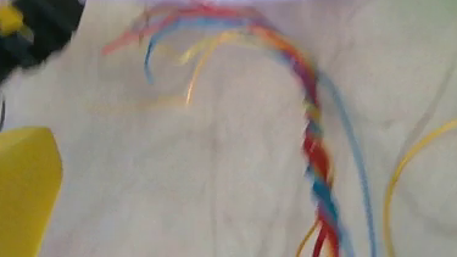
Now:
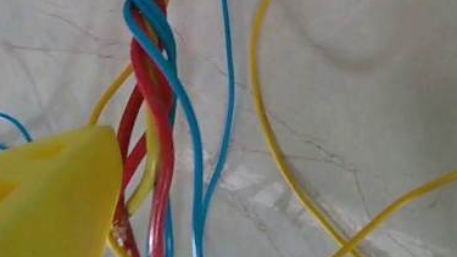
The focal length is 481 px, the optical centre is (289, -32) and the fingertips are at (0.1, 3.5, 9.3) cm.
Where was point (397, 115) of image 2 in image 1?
out of view
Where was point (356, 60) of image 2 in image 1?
[449, 227]
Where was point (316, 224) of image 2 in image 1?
out of view
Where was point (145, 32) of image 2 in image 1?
[323, 204]
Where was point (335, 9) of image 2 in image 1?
[434, 192]
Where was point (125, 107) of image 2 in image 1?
[313, 252]
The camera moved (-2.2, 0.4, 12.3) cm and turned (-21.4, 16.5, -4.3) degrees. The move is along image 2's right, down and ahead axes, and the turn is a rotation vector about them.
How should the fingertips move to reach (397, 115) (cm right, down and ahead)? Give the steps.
In image 1: out of view, so can't triangulate
Depth by eye ≈ 14.0 cm
Right of the camera = (x - centre x) · depth / focal length = (397 - 289) · 14.0 / 481 = 3.1 cm
Down from the camera = (y - centre y) · depth / focal length = (115 - (-32)) · 14.0 / 481 = 4.3 cm
From the fingertips = (right, down, depth) - fingertips = (3.1, 4.3, 14.0) - (0.1, 3.5, 9.3) = (3.0, 0.8, 4.7) cm
Would the fingertips close on that exact spot? no
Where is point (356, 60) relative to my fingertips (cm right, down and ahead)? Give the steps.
In image 1: (449, 227)
Lens distortion: small
Without the rotation = (449, 227) rotated by (21.4, -16.5, 4.3) degrees = (284, 24)
Disparity in x = 284 - 356 = -72 px
Pixels from centre = 284 - 289 = -5 px
Depth = (focal length · move right - pixels from centre · move ahead) / disparity = (481 · (-2.2) - (-5) · 12.3) / (-72) = (-1058.2 - (-61.5)) / (-72) = -996.7 / (-72) = 13.8 cm
Right of the camera = (x - centre x) · depth / focal length = (356 - 289) · 13.8 / 481 = 1.9 cm
Down from the camera = (y - centre y) · depth / focal length = (60 - (-32)) · 13.8 / 481 = 2.6 cm
From the fingertips = (right, down, depth) - fingertips = (1.9, 2.6, 13.8) - (0.1, 3.5, 9.3) = (1.8, -0.9, 4.5) cm
Would the fingertips close on that exact spot? no
